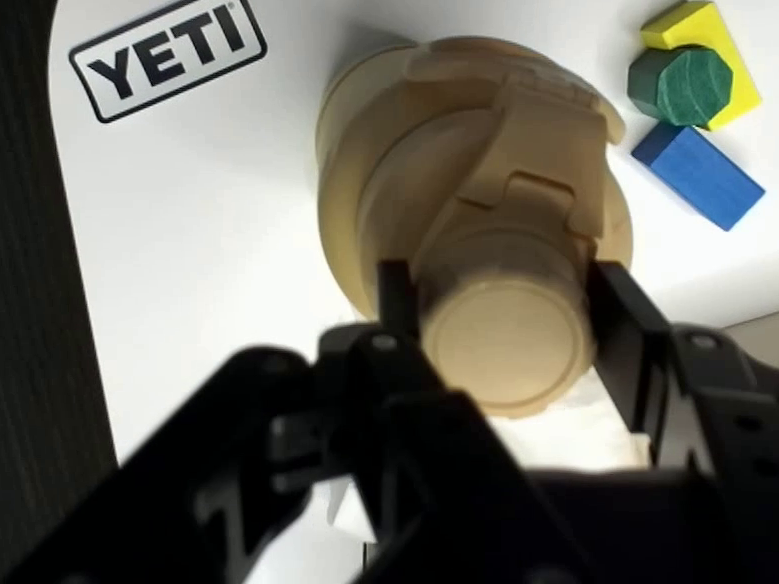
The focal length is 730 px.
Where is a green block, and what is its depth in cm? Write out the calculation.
Location: (679, 80)
Edge pixels: (678, 125), (681, 47)
Apparent size = √((681 - 678)² + (125 - 47)²) = 78 px
Physical size ≈ 3.8 cm
Distance = focal length · physical size / apparent size = 730 · 3.8 / 78 = 35.6 cm
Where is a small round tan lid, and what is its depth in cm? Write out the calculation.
Location: (505, 317)
Edge pixels: (485, 236), (523, 415)
Apparent size = √((523 - 485)² + (415 - 236)²) = 183 px
Physical size ≈ 4.1 cm
Distance = focal length · physical size / apparent size = 730 · 4.1 / 183 = 16.4 cm
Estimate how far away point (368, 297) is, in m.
0.197
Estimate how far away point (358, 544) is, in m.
0.473
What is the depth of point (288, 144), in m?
0.411
